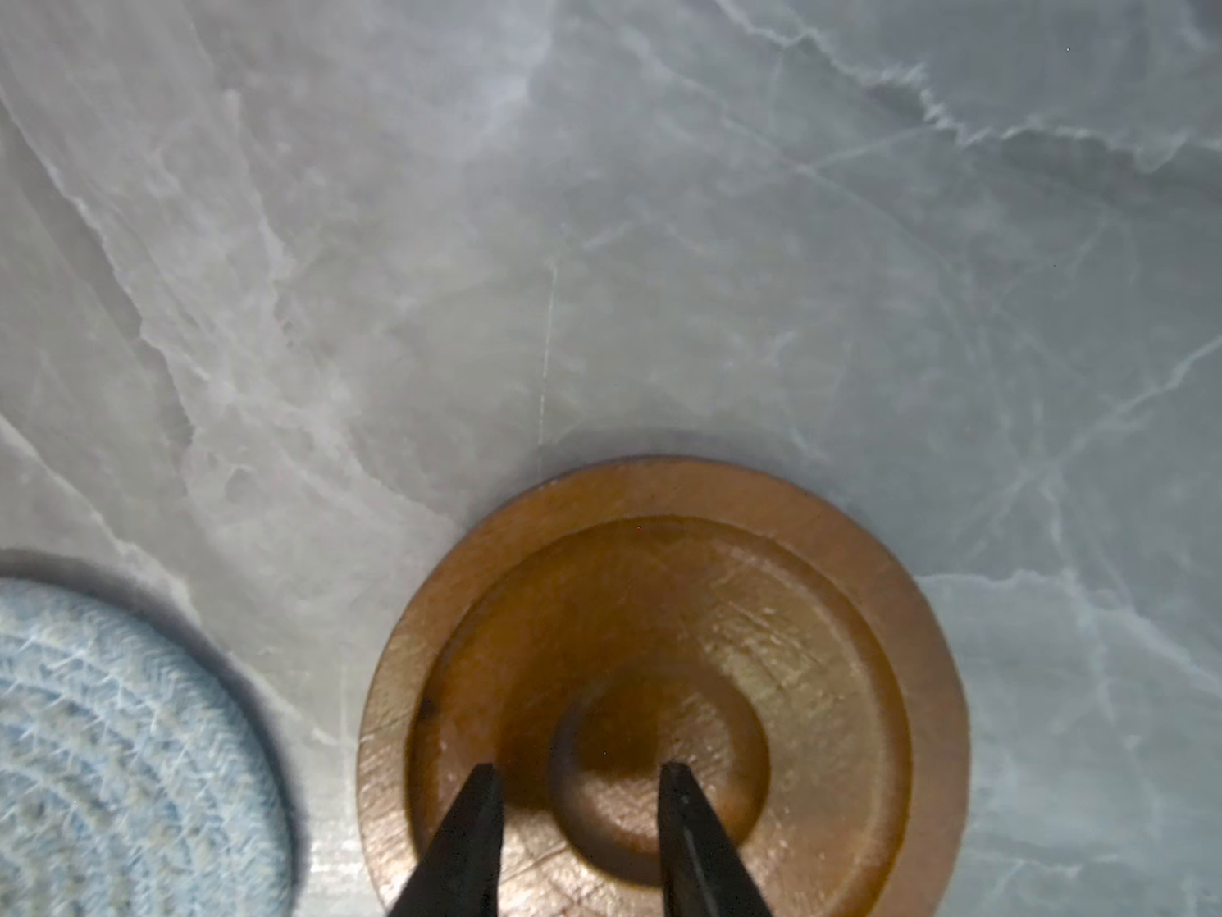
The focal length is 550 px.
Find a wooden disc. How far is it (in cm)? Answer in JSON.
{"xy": [666, 613], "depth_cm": 10.1}
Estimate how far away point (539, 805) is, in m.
0.103
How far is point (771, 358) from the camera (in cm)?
10.5
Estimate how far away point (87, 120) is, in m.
0.100
